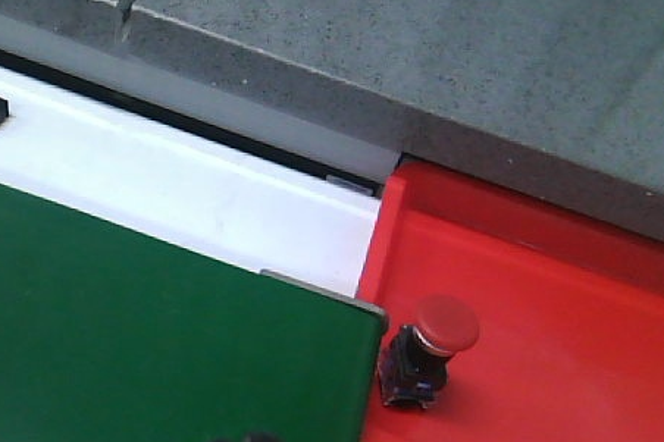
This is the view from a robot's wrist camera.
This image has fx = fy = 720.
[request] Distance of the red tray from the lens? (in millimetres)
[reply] About 488 millimetres.
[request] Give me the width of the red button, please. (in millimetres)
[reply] About 36 millimetres.
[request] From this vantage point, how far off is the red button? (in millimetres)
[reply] About 412 millimetres.
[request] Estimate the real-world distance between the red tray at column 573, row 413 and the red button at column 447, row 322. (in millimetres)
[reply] About 145 millimetres.
